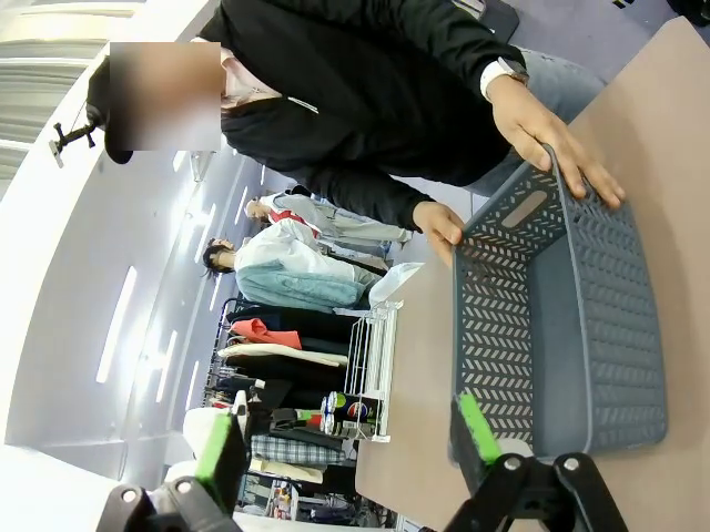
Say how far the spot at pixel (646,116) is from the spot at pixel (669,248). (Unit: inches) 7.5in
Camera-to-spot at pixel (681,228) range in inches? 13.3in
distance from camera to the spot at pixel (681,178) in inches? 13.4in
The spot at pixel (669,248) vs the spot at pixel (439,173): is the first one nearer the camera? yep
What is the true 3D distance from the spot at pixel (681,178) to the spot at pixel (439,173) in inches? 20.7in
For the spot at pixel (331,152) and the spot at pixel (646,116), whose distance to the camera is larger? the spot at pixel (331,152)
